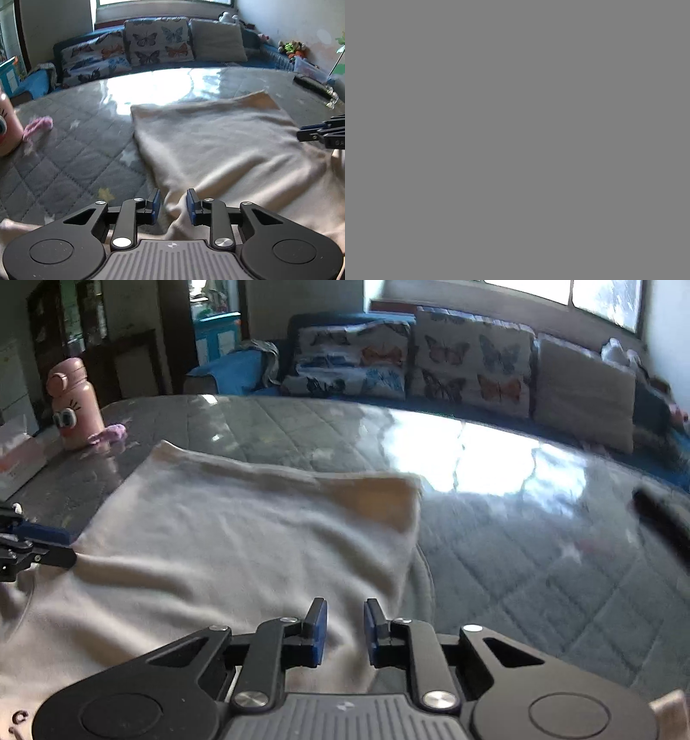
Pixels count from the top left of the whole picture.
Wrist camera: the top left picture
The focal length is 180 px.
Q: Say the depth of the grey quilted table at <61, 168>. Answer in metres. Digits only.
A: 0.20
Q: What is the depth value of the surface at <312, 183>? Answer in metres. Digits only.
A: 0.18
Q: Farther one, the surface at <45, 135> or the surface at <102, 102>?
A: surface at <102, 102>
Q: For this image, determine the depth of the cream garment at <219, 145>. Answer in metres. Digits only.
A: 0.23
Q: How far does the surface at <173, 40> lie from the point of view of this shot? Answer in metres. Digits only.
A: 1.45
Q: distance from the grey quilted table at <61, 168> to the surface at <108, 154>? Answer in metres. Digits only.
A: 0.07
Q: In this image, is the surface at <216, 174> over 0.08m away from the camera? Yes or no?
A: yes
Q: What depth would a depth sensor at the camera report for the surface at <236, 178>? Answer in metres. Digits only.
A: 0.19
